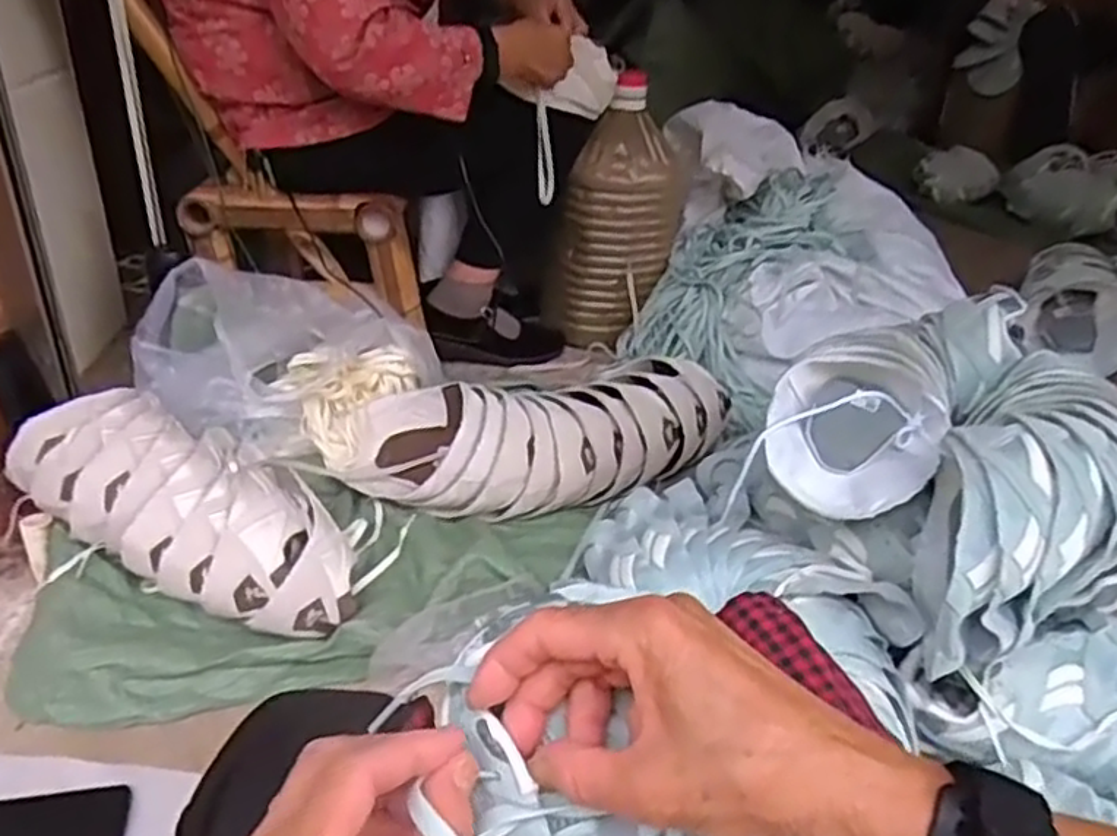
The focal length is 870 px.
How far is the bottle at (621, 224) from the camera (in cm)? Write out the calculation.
Edge pixels: (644, 73), (570, 345)
Physical size: about 45.0 cm
Size in pixels = sqrt((644 - 570)^2 + (345 - 73)^2) = 282 px
Depth = focal length * physical size / size in pixels = 870 * 45.0 / 282 = 138.8 cm
